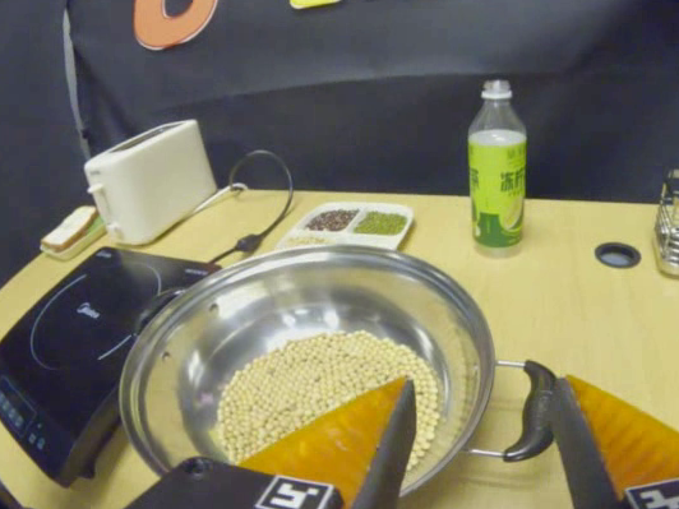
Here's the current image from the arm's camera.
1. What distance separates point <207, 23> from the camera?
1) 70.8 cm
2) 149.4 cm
1
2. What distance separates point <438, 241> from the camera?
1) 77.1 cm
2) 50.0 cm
2
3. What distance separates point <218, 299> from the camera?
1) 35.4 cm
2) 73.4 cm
1
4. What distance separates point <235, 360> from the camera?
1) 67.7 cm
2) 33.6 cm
2
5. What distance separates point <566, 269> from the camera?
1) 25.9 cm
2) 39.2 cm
2
